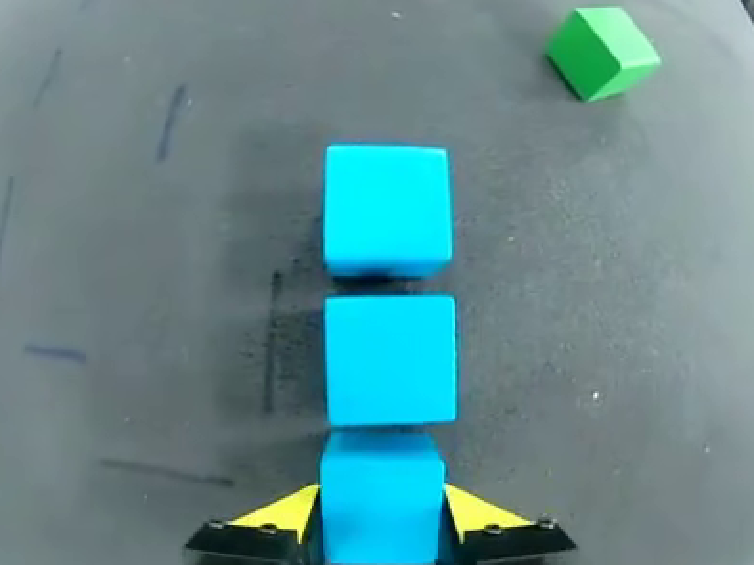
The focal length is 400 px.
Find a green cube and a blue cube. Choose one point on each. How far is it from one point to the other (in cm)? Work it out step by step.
Green cube: pixel (601, 52), depth ≈ 10.1 cm
Blue cube: pixel (385, 190), depth ≈ 9.2 cm
Gap in the image plane ≈ 10.3 cm
Depth gap = 10.1 - 9.2 = 0.9 cm
Total distance = √(gap in the image plane² + depth gap²) = √(10.3² + 0.9²) = 10.3 cm
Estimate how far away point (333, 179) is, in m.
0.091
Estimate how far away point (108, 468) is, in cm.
11.5
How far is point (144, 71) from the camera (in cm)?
11.5
